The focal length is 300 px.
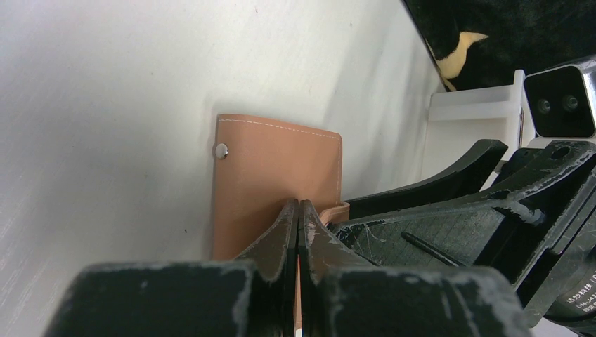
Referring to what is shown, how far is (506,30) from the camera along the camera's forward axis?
0.289 metres

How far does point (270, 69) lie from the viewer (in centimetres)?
15.5

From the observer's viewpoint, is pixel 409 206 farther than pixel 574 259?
Yes

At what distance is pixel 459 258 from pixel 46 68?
0.573 feet

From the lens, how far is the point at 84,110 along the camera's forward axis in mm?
98

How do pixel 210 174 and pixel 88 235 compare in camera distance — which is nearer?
pixel 88 235

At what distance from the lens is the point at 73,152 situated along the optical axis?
0.097 meters

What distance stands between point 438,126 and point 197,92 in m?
0.245

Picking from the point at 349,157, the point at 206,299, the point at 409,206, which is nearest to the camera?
the point at 206,299

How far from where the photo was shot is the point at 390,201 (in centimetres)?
18.7

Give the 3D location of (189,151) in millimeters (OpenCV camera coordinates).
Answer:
(-47, -8, 126)

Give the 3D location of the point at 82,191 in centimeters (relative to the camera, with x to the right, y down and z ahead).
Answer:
(-7.3, 0.7, 9.9)

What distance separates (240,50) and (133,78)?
51 mm

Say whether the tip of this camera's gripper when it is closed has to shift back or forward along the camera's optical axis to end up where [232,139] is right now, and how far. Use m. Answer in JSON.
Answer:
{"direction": "back", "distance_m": 0.020}

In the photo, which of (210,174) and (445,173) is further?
(445,173)

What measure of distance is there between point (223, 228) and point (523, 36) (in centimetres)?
33.3

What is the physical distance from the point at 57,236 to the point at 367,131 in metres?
0.188

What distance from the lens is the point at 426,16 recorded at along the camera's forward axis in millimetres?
264

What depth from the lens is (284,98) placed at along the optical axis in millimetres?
163

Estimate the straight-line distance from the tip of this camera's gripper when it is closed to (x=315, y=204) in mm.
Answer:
19

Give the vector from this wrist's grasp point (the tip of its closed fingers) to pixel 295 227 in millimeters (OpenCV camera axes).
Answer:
(-1, 2, -41)

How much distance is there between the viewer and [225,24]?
134 millimetres

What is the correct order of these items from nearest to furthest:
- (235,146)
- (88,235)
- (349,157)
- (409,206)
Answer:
(88,235) < (235,146) < (409,206) < (349,157)

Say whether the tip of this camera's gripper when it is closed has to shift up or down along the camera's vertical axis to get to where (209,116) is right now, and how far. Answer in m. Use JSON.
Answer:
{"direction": "up", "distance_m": 0.041}

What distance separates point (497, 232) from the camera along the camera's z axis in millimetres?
141

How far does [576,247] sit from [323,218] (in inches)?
4.51

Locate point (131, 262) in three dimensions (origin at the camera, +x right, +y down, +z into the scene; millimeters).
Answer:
(-63, 34, 111)
